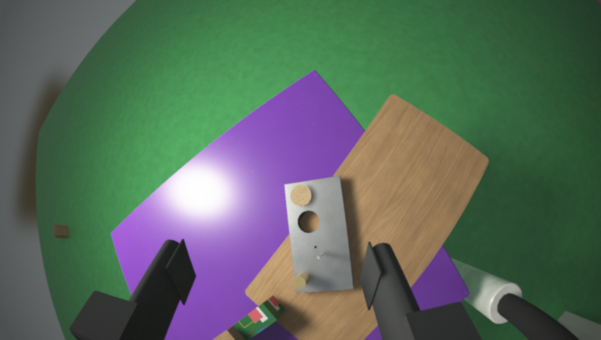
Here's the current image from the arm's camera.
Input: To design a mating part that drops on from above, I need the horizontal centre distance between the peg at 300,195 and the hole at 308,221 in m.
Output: 0.052
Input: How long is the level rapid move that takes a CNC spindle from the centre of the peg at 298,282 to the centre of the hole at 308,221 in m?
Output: 0.110
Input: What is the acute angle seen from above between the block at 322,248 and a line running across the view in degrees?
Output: 84
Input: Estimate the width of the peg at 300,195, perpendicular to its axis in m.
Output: 0.041
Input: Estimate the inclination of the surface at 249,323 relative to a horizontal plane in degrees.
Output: 0
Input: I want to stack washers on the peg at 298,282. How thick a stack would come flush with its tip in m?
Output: 0.040
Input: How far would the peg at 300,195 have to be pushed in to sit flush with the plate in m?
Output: 0.007
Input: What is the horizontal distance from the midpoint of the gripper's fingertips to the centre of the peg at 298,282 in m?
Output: 0.120
